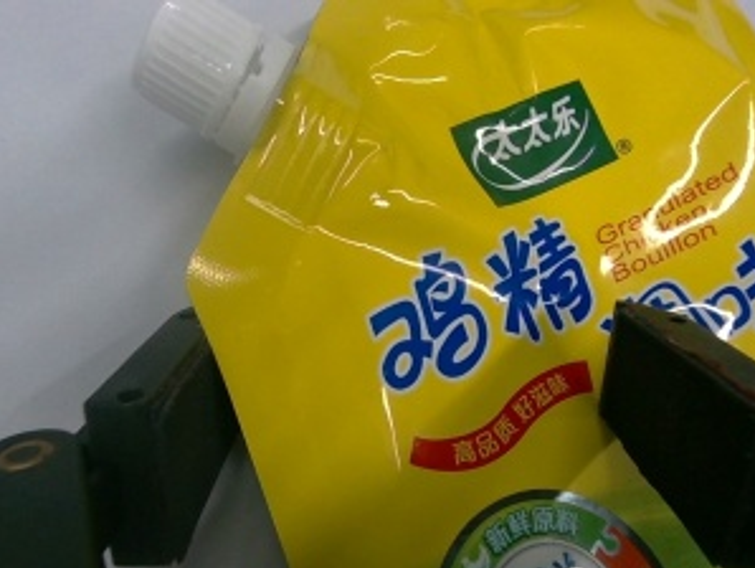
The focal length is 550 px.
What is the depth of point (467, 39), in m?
0.115
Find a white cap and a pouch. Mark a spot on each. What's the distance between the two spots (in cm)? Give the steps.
White cap: pixel (201, 64), depth ≈ 9.1 cm
Pouch: pixel (492, 254), depth ≈ 10.7 cm
Offset in the image plane ≈ 6.0 cm
Depth offset = 10.7 - 9.1 = 1.6 cm
Total distance = sqrt(offset in the image plane^2 + depth offset^2) = sqrt(6.0^2 + 1.6^2) = 6.2 cm
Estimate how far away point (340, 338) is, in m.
0.096
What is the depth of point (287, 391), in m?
0.091
